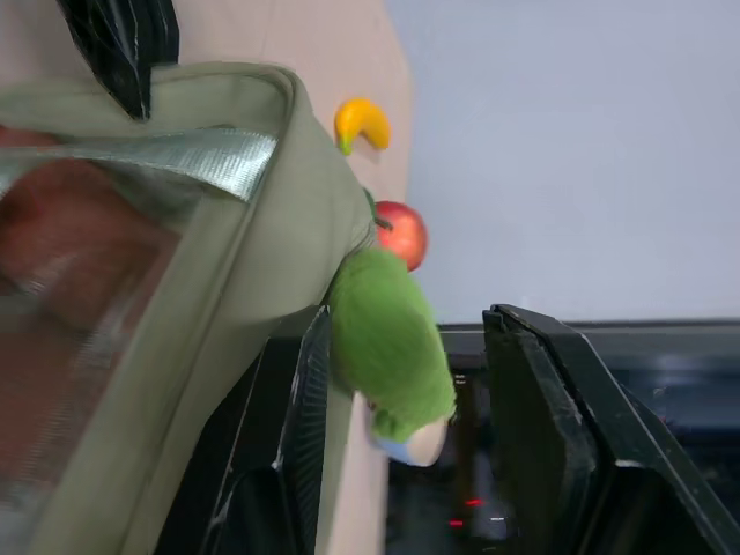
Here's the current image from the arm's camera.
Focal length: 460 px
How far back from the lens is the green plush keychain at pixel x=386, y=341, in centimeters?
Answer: approx. 11.4 cm
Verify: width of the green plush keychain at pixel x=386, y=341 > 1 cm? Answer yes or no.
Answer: yes
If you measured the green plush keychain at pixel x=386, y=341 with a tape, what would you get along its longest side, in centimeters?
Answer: approx. 4.9 cm
